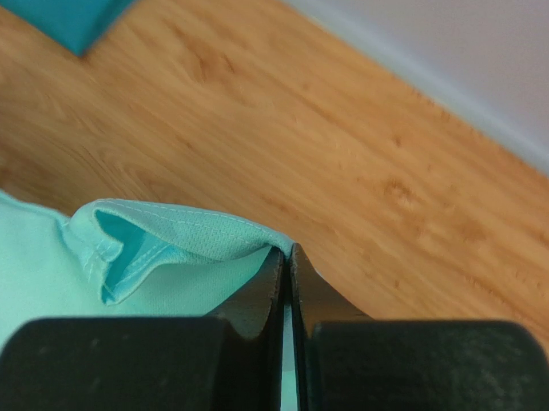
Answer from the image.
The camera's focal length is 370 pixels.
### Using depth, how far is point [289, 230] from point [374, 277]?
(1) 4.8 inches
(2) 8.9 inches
(1) 4.8 inches

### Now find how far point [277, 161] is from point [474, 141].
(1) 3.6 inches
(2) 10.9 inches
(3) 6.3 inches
(2) 10.9 inches

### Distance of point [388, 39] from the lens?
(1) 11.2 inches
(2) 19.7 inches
(2) 19.7 inches

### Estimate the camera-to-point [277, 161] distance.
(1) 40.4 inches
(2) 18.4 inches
(2) 18.4 inches

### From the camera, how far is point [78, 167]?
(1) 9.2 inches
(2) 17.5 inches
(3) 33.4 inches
(2) 17.5 inches

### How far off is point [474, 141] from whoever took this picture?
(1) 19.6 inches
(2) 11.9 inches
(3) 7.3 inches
(1) 19.6 inches

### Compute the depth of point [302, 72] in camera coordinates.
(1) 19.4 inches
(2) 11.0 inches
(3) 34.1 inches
(1) 19.4 inches

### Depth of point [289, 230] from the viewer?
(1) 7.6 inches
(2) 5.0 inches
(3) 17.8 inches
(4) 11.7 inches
(3) 17.8 inches

